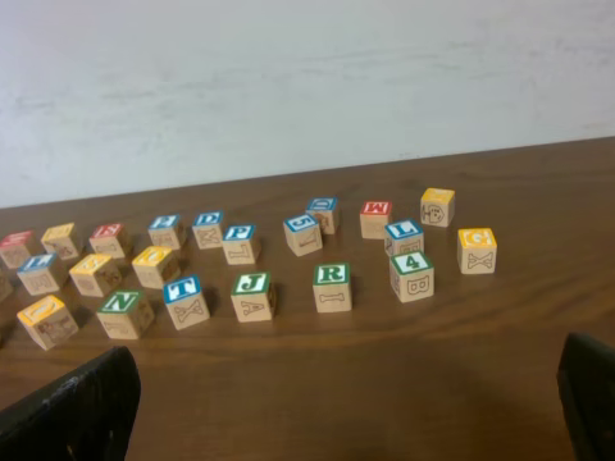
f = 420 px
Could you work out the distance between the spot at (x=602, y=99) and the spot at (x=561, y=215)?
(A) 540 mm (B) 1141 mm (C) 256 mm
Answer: C
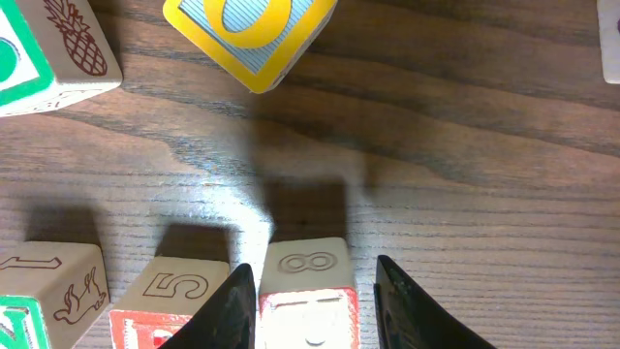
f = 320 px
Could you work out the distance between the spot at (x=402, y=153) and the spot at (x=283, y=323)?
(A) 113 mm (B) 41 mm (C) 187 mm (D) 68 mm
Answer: D
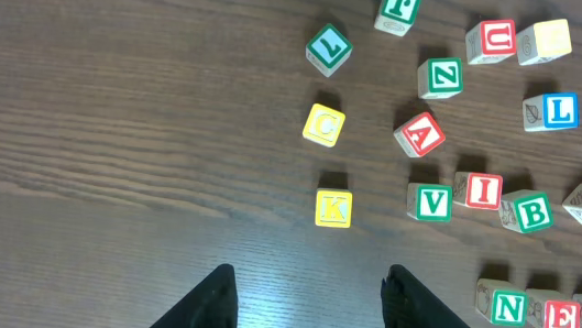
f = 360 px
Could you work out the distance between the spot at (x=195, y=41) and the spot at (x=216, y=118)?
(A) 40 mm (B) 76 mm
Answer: B
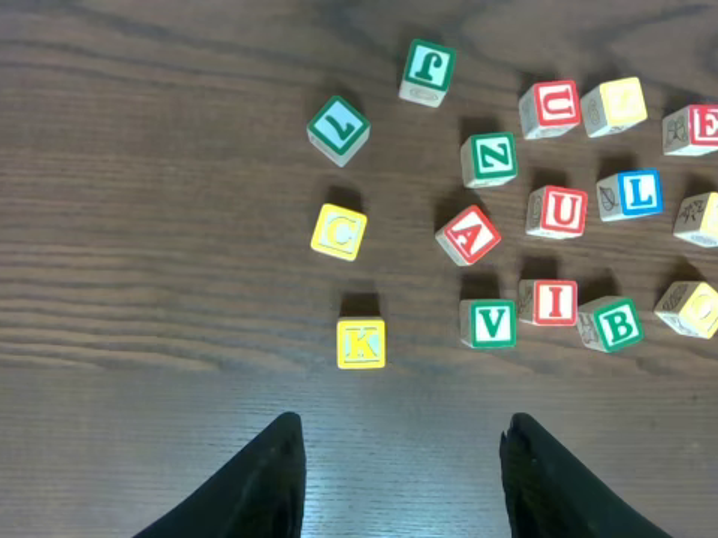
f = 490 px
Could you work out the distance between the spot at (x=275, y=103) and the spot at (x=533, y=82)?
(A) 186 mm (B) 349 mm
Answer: A
